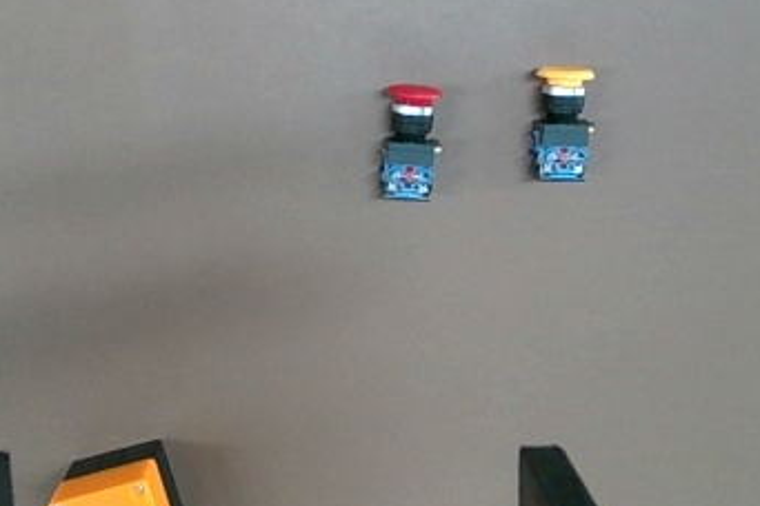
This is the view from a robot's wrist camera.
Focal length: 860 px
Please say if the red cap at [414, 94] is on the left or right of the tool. right
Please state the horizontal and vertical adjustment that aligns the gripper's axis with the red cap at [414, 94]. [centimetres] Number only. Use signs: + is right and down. [7.7, -5.0]
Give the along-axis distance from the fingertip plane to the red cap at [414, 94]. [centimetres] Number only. 43.3
